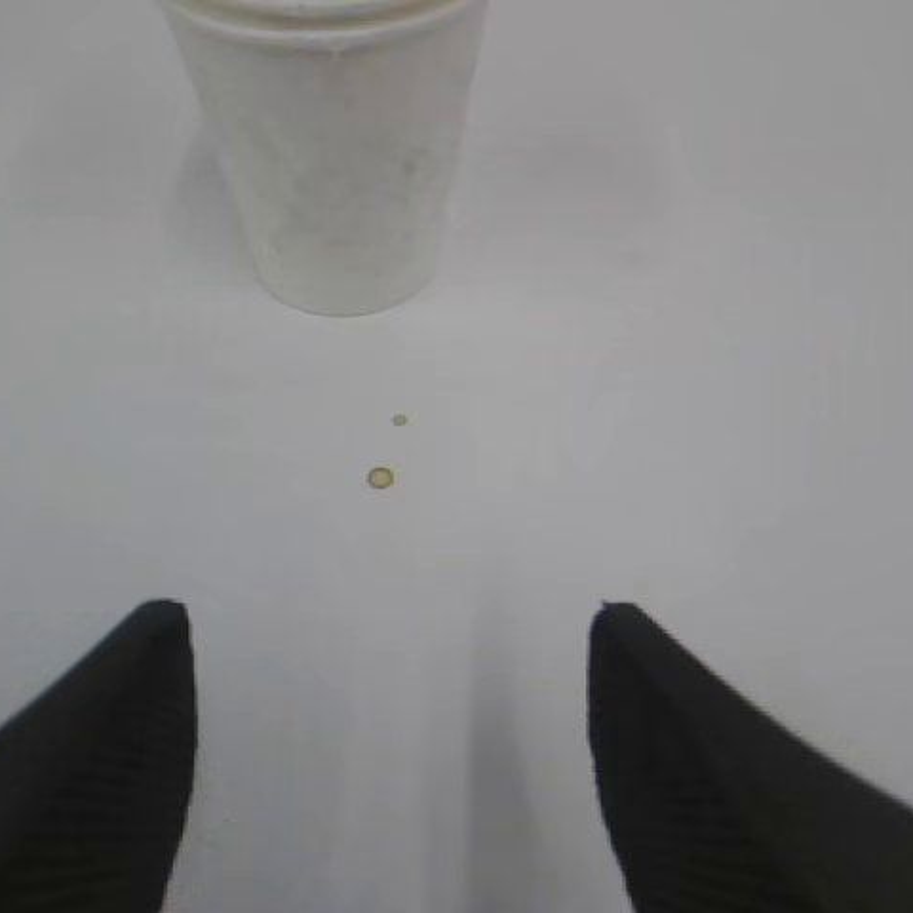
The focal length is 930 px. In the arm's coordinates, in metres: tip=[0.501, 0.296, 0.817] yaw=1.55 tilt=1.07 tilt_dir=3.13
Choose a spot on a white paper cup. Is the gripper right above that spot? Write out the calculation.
White paper cup: pixel (333, 99)
Where the gripper would land: (393, 828)
Gap right in the picture ≈ -0.013 m
Gap up in the picture ≈ 0.122 m
Picture right, in the arm's axes = (cos(yaw), sin(yaw)) = (cos(1.55), sin(1.55)) = (0.021, 1.000)
Picture up, in the arm's axes = (-sin(yaw), cos(yaw)) = (-1.000, 0.021)
Move = gap right × picture right + gap up × picture up = -0.013 × (0.021, 1.000) + 0.122 × (-1.000, 0.021) = (-0.122, -0.010) m
Goal = tip + move = (0.501, 0.296) + (-0.122, -0.010) = (0.379, 0.286) m
Distance to move = √((-0.122)² + (-0.010)²) = 0.122 m
Lined up (within 0.02 m)? 0.122 ≥ 0.02, so no
